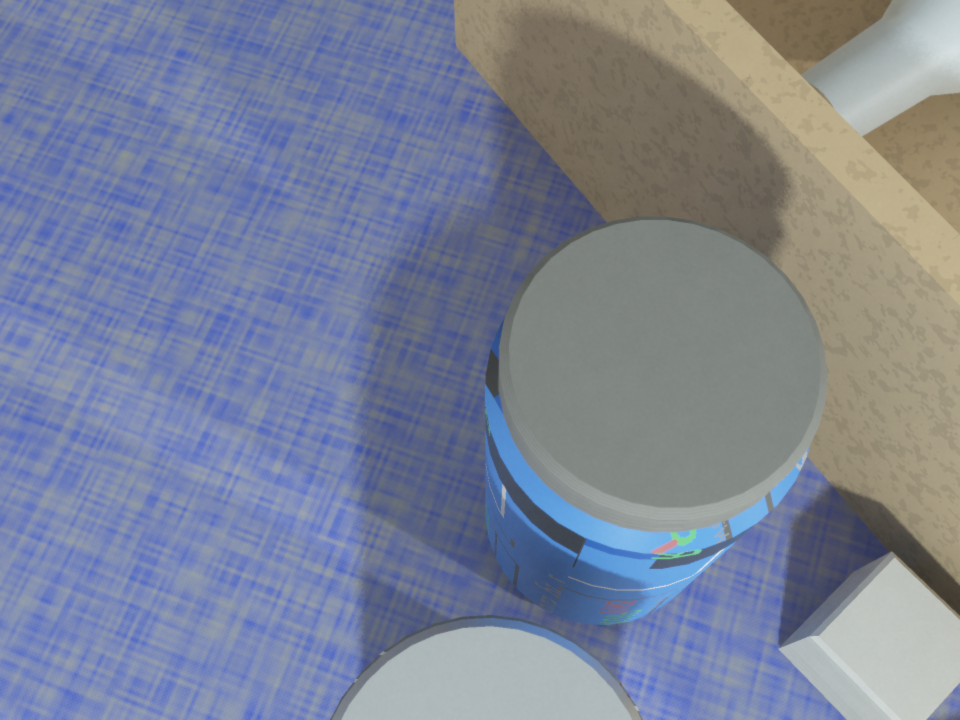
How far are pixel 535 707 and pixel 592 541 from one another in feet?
0.12

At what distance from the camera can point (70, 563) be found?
1.085ft

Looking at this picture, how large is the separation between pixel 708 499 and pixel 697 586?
0.14 metres

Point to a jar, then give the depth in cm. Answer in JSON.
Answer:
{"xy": [643, 413], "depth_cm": 20.0}

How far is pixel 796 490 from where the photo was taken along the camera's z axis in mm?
338

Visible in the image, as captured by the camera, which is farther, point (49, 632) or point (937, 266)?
point (49, 632)

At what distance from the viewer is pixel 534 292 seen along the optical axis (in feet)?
0.69

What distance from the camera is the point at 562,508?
211 mm

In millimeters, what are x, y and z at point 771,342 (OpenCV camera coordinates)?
(59, -4, 206)

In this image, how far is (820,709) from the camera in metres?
0.31

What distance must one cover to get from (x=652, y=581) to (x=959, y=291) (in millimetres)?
98

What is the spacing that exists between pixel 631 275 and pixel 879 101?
17.3cm

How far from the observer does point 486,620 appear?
212 millimetres

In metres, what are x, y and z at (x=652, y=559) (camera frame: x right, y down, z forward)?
(0.037, 0.043, 0.216)

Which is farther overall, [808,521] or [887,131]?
[887,131]

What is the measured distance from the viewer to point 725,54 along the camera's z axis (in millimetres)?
258

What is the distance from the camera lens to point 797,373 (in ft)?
0.67

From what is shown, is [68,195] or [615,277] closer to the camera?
[615,277]
